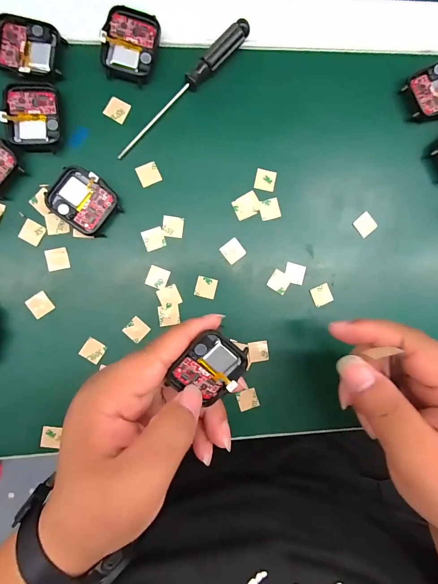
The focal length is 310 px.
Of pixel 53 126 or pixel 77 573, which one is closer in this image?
pixel 77 573

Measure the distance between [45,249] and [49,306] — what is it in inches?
1.64

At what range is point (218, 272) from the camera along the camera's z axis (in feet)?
0.772

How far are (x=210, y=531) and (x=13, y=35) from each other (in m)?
0.391

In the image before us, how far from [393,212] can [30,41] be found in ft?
0.964

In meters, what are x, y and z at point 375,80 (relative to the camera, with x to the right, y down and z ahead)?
(0.121, -0.163, 0.238)

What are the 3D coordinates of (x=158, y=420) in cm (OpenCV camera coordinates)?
(-3.2, 6.8, 16.3)

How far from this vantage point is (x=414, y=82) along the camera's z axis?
0.783 ft

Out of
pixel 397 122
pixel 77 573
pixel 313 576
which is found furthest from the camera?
pixel 397 122

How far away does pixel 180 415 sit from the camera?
0.538ft

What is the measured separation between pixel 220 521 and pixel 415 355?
0.661 ft

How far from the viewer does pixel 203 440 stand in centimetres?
19.2

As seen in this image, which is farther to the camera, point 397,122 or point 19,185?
point 397,122

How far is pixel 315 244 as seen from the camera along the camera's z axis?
24.1 cm

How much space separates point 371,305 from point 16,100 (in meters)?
0.304

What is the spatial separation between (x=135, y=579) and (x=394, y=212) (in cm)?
33.1

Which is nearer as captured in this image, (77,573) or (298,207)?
(77,573)

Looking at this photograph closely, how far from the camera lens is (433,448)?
6.15 inches

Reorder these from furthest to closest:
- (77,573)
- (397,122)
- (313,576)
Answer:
(397,122)
(313,576)
(77,573)

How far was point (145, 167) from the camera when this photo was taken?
0.753ft

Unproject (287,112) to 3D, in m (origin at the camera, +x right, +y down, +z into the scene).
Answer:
(0.053, -0.139, 0.238)

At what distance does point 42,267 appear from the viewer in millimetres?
223

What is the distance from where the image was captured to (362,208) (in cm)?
24.4
